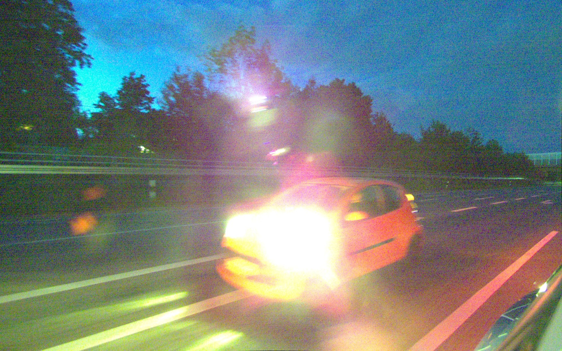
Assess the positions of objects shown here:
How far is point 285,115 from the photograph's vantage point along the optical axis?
74.4ft

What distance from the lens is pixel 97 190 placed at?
11831 mm

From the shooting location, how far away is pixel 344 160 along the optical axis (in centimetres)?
2802

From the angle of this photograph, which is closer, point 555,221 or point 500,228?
point 500,228

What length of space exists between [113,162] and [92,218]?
357 cm

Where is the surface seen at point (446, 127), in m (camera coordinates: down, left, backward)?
(-7.18, -28.27, -48.57)

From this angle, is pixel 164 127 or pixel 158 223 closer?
pixel 158 223

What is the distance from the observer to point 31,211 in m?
9.59

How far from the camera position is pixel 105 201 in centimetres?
1137

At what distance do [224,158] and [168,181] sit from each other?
5271mm

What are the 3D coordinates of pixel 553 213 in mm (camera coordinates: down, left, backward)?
(1708, -11723, -12322)

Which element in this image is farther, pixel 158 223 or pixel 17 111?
pixel 17 111

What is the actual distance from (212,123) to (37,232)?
1337 cm

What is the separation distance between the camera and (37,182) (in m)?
10.8

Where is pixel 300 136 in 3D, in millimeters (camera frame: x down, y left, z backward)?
(-2879, -1909, -24309)

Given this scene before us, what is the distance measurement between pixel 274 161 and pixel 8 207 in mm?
15920

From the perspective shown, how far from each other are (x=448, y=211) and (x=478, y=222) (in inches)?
113

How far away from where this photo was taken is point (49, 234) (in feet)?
23.2

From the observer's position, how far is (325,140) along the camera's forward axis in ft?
86.2

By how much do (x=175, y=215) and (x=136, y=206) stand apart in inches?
91.9

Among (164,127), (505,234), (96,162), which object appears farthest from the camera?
(164,127)

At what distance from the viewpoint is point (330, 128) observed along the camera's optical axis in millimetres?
27431

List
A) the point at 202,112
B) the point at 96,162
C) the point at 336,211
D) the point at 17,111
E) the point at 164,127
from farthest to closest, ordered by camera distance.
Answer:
the point at 202,112, the point at 164,127, the point at 17,111, the point at 96,162, the point at 336,211
